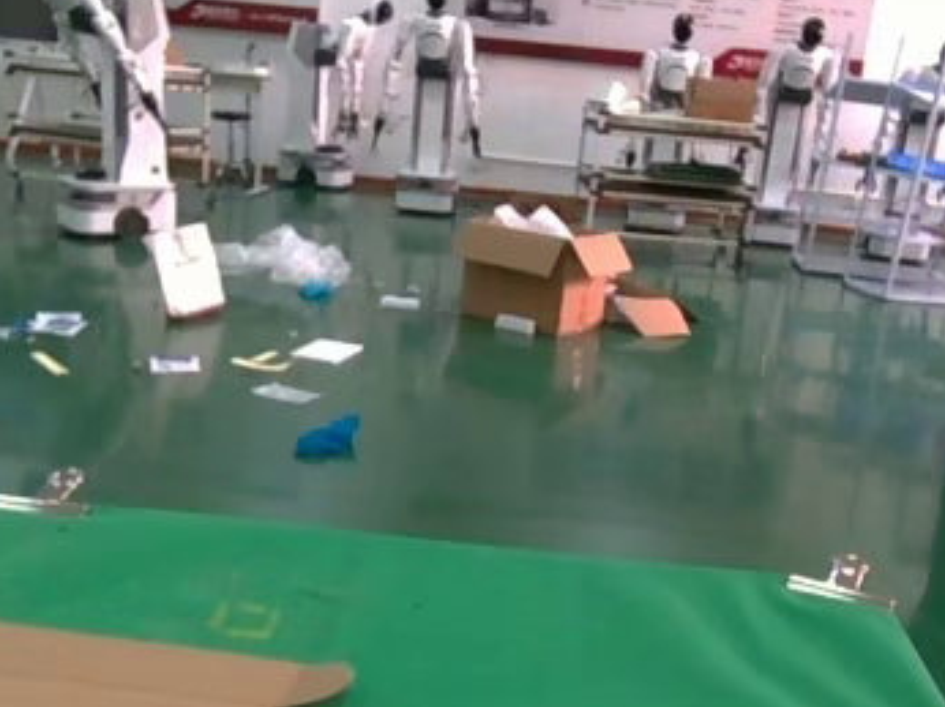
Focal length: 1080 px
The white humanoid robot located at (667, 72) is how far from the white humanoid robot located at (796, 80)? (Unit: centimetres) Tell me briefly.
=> Best guess: 71.3 centimetres.
